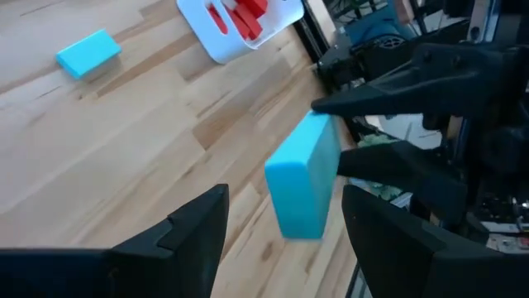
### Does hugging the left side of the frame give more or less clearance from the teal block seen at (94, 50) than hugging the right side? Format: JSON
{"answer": "less"}

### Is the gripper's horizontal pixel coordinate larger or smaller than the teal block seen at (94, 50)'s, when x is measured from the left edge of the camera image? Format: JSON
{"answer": "larger"}

